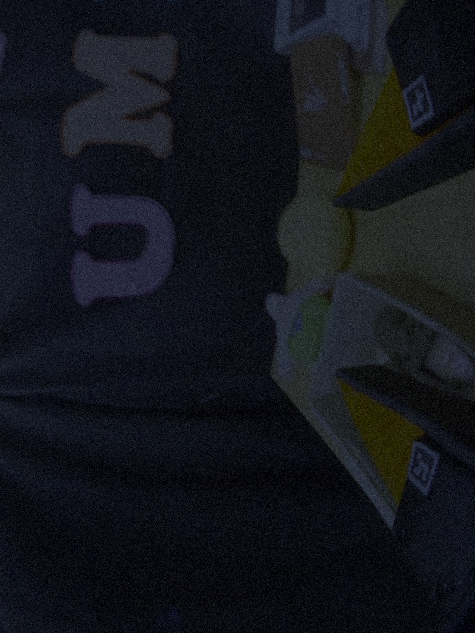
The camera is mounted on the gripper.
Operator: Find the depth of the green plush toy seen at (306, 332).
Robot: That's 557 millimeters.
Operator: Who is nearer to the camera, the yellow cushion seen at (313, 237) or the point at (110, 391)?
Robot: Should be the yellow cushion seen at (313, 237).
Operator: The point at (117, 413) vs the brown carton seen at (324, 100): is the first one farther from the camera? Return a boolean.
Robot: true
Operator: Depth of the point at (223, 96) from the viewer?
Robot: Approximately 668 millimeters.
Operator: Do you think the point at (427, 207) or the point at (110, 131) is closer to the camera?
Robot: I'd say the point at (427, 207).
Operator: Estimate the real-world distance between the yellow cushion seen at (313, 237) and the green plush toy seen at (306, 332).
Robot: It's about 168 millimeters.
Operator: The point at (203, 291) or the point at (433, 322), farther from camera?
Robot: The point at (203, 291) is farther.
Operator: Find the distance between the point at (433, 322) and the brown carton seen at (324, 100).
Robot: About 462 millimeters apart.
